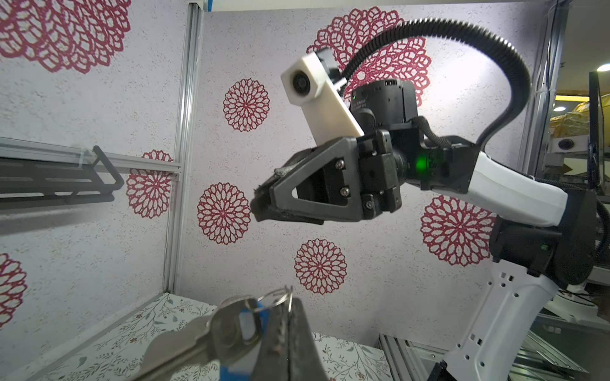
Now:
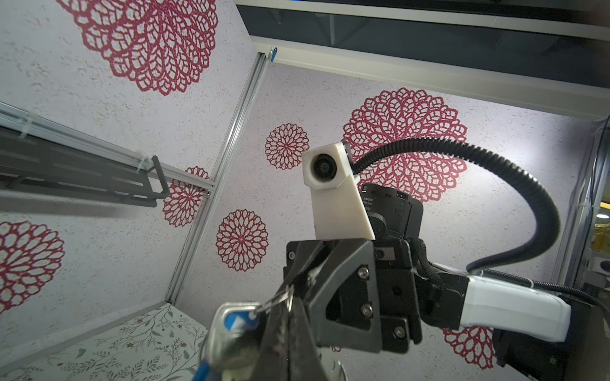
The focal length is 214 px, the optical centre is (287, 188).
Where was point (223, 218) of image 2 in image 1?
[199, 197]
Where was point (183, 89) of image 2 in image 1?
[106, 61]
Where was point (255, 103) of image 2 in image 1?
[200, 64]
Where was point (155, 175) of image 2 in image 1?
[102, 167]
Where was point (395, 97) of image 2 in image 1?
[348, 22]
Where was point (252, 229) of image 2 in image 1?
[232, 200]
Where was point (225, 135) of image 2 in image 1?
[177, 108]
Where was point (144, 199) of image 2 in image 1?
[97, 196]
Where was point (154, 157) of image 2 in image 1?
[96, 148]
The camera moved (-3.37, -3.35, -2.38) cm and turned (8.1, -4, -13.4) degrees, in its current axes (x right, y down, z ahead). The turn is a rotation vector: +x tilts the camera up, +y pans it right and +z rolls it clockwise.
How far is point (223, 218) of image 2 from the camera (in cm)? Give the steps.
In image 1: (199, 197)
Lens distortion: small
Without the rotation = (199, 197) rotated by (-8.1, 4, 13.4) degrees = (212, 208)
Disparity in x = 212 − 223 = -11 px
Pixels from centre = 212 − 287 = -75 px
Depth = (focal length × move right − pixels from centre × move ahead) ÷ disparity = (214 × (-3.37) − (-75) × (-2.38)) ÷ (-11) = (-721.18 − 178.5) ÷ (-11) = -899.68 ÷ (-11) = 81.8 cm
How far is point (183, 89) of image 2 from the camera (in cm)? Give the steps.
In image 1: (106, 61)
Lens distortion: small, but non-square pixels can throw off triangulation
Estimated depth ≈ 59.6 cm
